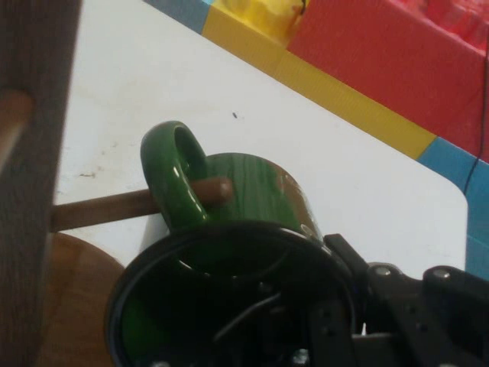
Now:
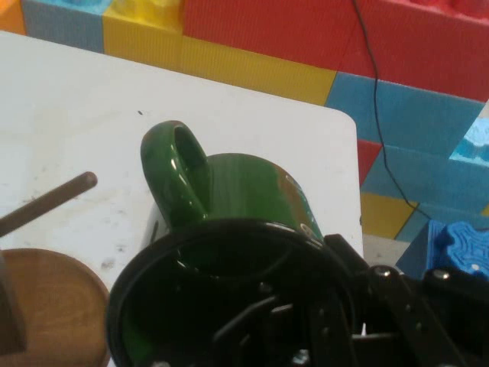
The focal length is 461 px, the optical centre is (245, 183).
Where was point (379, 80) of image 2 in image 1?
[480, 160]
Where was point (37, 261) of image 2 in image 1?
[79, 253]
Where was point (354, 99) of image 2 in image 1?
[444, 171]
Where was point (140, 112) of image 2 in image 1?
[234, 115]
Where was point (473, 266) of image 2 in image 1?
out of view
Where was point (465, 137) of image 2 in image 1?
out of view
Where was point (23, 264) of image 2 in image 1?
[60, 252]
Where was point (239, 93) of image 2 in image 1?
[343, 127]
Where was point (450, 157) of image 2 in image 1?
out of view
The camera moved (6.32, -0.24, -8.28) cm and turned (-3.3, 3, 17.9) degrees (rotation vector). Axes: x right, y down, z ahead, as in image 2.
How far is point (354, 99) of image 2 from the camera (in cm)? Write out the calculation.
Same point in image 1: (444, 171)
Lens distortion: small
Corrected for the turn = (444, 171) rotated by (3.3, -3, -17.9) degrees = (400, 89)
Shift in x = 400 - 354 = 46 px
Pixels from centre = 400 - 245 = 155 px
Depth = (focal length × move right - pixels from centre × move ahead) / shift = (461 × 6.32 - 155 × (-8.28)) / 46 = (2913.52 - (-1283.4)) / 46 = 4196.92 / 46 = 91.2 cm
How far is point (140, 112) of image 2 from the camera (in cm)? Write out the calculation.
Same point in image 1: (234, 115)
Lens distortion: small
Corrected for the turn = (234, 115) rotated by (3.3, -3, -17.9) degrees = (185, 98)
Shift in x = 185 - 140 = 45 px
Pixels from centre = 185 - 245 = -60 px
Depth = (focal length × move right - pixels from centre × move ahead) / shift = (461 × 6.32 - (-60) × (-8.28)) / 45 = (2913.52 - 496.8) / 45 = 2416.72 / 45 = 53.7 cm
